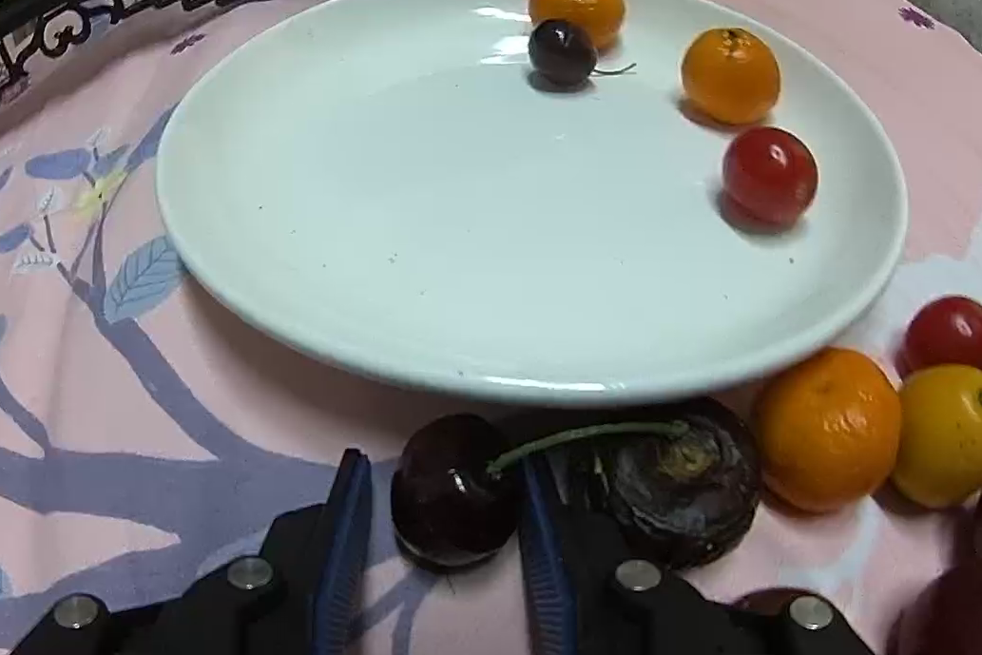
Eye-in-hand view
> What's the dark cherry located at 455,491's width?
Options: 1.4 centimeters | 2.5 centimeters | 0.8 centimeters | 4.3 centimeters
2.5 centimeters
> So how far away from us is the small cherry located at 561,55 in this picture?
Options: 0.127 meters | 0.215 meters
0.215 meters
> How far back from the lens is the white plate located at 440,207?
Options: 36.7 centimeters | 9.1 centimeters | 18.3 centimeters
18.3 centimeters
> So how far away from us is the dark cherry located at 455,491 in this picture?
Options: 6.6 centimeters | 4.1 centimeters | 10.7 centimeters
10.7 centimeters
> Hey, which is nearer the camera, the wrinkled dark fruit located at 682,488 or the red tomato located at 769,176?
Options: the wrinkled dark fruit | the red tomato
the wrinkled dark fruit
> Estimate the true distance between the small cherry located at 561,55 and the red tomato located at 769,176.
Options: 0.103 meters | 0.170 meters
0.103 meters
